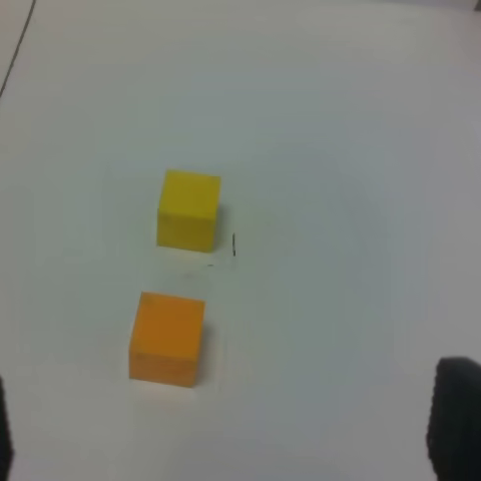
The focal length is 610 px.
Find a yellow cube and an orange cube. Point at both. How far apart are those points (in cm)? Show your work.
Yellow cube: pixel (188, 209), depth ≈ 42.3 cm
Orange cube: pixel (166, 337), depth ≈ 36.3 cm
Difference in the image plane ≈ 8.0 cm
Depth difference = 42.3 − 36.3 = 6.0 cm
Distance = √(difference in the image plane² + depth difference²) = √(8.0² + 6.0²) = 10.0 cm
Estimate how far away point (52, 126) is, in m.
0.525
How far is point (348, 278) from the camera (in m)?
0.449
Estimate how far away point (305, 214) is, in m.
0.484
